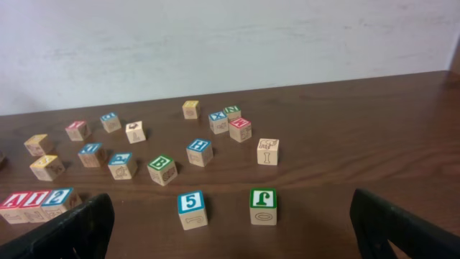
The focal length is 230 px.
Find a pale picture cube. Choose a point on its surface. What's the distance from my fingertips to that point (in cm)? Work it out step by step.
Where the fingertips would meet: at (227, 214), depth ≈ 9.5 cm
Pale picture cube: at (162, 168), depth ≈ 33.3 cm
Forward = object depth - fingertip depth = 33.3 - 9.5 = 23.8 cm
Right of the fingertips ≈ -9.4 cm
Down from the fingertips ≈ 2.3 cm
Distance = √(forward² + right² + down²) = √(23.8² + (-9.4)² + 2.3²) = 25.7 cm
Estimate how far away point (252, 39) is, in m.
0.56
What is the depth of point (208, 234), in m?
0.27
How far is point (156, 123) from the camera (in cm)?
51.4
